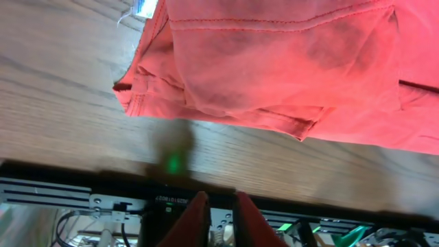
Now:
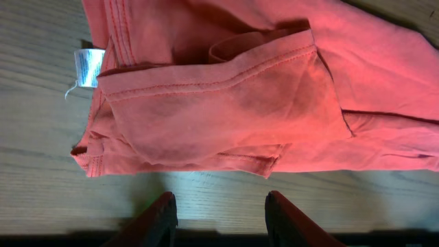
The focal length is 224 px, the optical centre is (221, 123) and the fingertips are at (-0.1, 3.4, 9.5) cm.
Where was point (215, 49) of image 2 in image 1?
out of view
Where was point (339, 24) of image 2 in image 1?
out of view
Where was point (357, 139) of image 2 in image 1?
[401, 114]
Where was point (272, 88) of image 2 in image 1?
[339, 41]
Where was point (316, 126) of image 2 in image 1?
[369, 92]
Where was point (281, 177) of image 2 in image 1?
[312, 143]
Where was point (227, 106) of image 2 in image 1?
[292, 52]
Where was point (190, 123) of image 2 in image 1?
[248, 67]
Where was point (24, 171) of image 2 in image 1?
[64, 102]
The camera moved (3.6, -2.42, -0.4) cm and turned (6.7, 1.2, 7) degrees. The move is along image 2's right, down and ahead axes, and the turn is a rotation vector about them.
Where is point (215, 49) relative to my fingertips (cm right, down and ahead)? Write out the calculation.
In image 1: out of view, so can't triangulate
Depth ≈ 17.7 cm
Right of the camera = (x - centre x) · depth / focal length = (215 - 221) · 17.7 / 224 = -0.5 cm
Down from the camera = (y - centre y) · depth / focal length = (49 - 123) · 17.7 / 224 = -5.8 cm
From the fingertips = (right, down, depth) - fingertips = (-0.5, -5.8, 17.7) - (-0.1, 3.4, 9.5) = (-0.4, -9.2, 8.2) cm
Would closing now pinch that exact spot? no
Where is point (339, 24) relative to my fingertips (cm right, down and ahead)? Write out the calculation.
In image 1: out of view, so can't triangulate
Depth ≈ 18.6 cm
Right of the camera ≈ 10.0 cm
Down from the camera ≈ -8.4 cm
From the fingertips = (right, down, depth) - fingertips = (10.0, -8.4, 18.6) - (-0.1, 3.4, 9.5) = (10.1, -11.8, 9.1) cm
Would closing now pinch that exact spot? no
